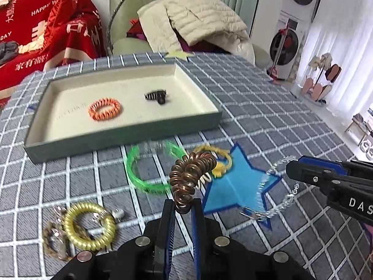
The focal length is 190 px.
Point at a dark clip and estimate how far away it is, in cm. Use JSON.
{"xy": [156, 96], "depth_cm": 31.8}
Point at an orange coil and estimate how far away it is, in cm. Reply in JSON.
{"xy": [104, 109], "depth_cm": 29.4}
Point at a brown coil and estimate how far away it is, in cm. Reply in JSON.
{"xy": [191, 174], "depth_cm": 13.1}
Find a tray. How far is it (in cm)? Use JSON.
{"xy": [199, 123], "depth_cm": 27.2}
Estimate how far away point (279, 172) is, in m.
0.252
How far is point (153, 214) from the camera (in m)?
0.190
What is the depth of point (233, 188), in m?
0.225
